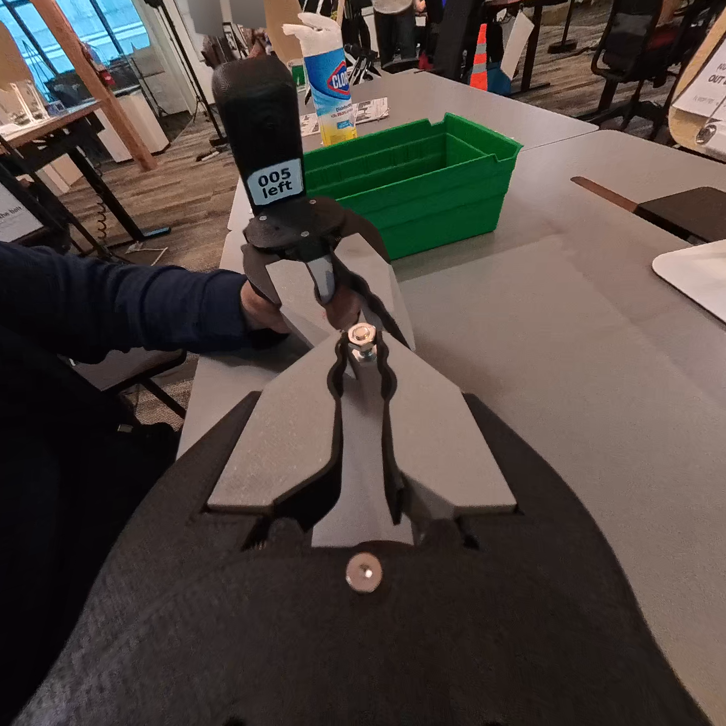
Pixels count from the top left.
How much distance separates the camera from the surface at [616, 188]? (in mm) Answer: About 445 mm
Can you tell how far the nut at [359, 335] is from the camera? (in mm) Answer: About 136 mm
At what distance from the camera does the green bin at [416, 196] appear? (in mm) Answer: About 359 mm
Need depth of the surface at [684, 141] from the camera. (in mm) Answer: About 266 mm
How far does the spray bottle at [332, 98] lie from the point of view of this shot? (in mm) Answer: About 639 mm
farther from camera: the surface at [155, 251] than the surface at [551, 503]? Answer: Yes
How much greater is the camera distance to the surface at [55, 214] than to the surface at [471, 150]? (in mm) Answer: About 1187 mm
